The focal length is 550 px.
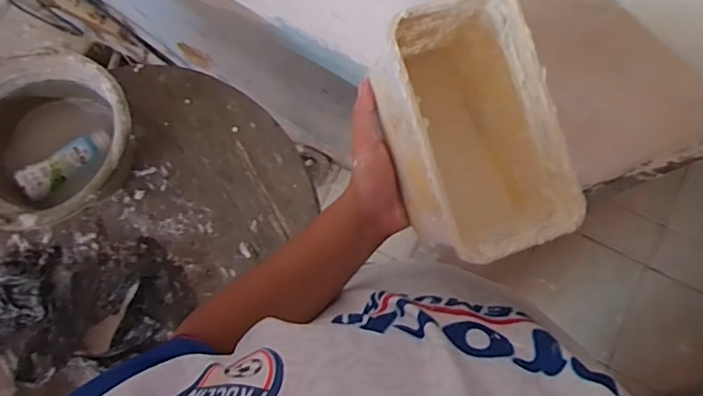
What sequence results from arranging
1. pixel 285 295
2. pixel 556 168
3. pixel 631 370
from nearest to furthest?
pixel 556 168, pixel 285 295, pixel 631 370

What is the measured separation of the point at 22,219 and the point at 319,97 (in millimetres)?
654

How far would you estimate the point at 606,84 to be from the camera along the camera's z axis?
0.620 metres

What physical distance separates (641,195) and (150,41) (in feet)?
4.593

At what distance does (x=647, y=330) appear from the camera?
5.517 ft

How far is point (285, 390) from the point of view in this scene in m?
0.308

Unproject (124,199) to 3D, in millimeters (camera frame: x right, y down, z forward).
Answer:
(-374, 2, 907)

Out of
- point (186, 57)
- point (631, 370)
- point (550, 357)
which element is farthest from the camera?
point (631, 370)

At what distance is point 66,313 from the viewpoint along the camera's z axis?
781 millimetres

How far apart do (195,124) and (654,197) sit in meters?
1.300

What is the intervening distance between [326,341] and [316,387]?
0.146ft

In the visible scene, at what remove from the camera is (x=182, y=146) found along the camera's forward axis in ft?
2.971

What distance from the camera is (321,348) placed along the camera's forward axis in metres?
0.339

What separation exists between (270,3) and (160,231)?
1.328 ft

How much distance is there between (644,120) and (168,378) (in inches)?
22.65

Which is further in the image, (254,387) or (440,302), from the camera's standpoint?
(440,302)

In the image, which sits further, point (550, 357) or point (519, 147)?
point (519, 147)

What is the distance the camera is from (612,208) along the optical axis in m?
1.606

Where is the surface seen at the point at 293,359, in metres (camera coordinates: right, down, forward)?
(-0.035, 0.095, 0.332)

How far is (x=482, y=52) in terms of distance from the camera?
0.487 meters

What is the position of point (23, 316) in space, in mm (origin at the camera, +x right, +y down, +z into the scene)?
(-523, 187, 885)

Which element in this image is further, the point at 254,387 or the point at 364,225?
the point at 364,225

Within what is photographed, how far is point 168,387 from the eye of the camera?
1.083 feet
